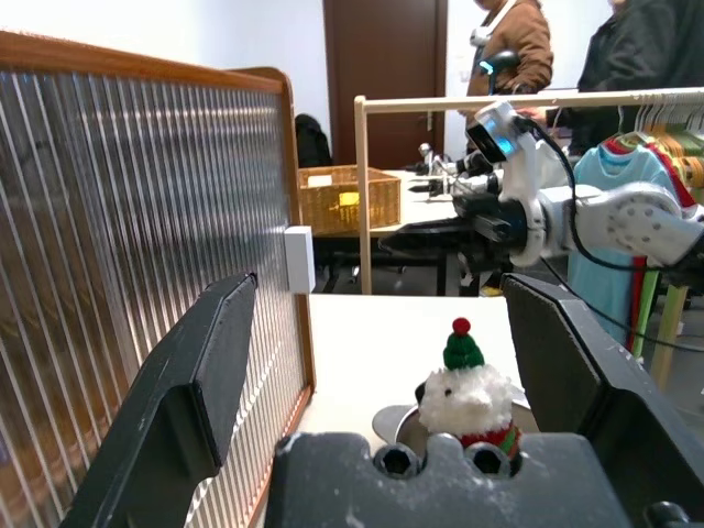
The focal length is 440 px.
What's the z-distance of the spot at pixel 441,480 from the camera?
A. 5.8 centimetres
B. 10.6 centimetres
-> A. 5.8 centimetres
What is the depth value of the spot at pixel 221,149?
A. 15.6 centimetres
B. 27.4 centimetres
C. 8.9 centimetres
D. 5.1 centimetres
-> B. 27.4 centimetres
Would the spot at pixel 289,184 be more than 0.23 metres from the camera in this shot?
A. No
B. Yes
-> B. Yes
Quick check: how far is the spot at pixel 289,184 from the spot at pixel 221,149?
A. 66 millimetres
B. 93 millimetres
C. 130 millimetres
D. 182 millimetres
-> C. 130 millimetres
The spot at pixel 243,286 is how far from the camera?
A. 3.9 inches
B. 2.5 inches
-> A. 3.9 inches
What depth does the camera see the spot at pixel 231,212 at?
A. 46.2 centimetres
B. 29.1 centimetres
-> B. 29.1 centimetres
